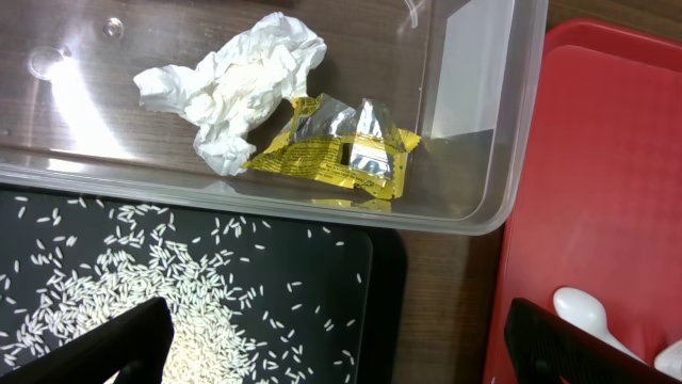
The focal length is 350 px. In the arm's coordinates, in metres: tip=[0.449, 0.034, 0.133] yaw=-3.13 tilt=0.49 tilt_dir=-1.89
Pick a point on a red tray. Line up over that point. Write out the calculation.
Red tray: at (593, 236)
Spot straight below the gripper: (304, 244)
Gap right in the picture ~ 0.233 m
Gap up in the picture ~ 0.002 m
Picture right, in the arm's axes = (cos(yaw), sin(yaw)) = (cos(-3.13), sin(-3.13)) = (-1.000, -0.012)
Picture up, in the arm's axes = (-sin(yaw), cos(yaw)) = (0.012, -1.000)
Move = gap right * picture right + gap up * picture up = 0.233 * (-1.000, -0.012) + 0.002 * (0.012, -1.000) = (-0.233, -0.005) m
New position = tip + move = (0.449, 0.034) + (-0.233, -0.005) = (0.216, 0.029) m
Length of the move = sqrt((-0.233)**2 + (-0.005)**2) = 0.233 m
Already lined up (within 0.02 m)? 0.233 >= 0.02, so no
